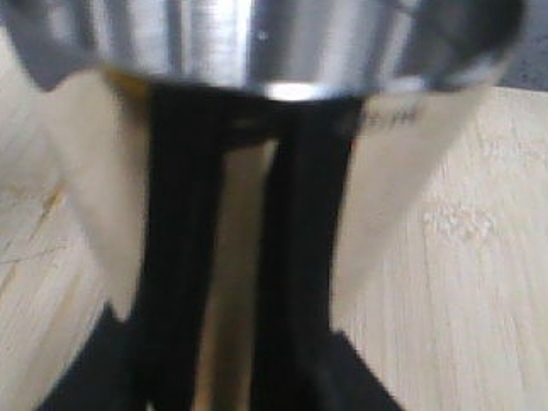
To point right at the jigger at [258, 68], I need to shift 0.3 in right and 1.3 in up.
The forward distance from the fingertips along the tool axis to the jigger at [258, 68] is 1.0 in.
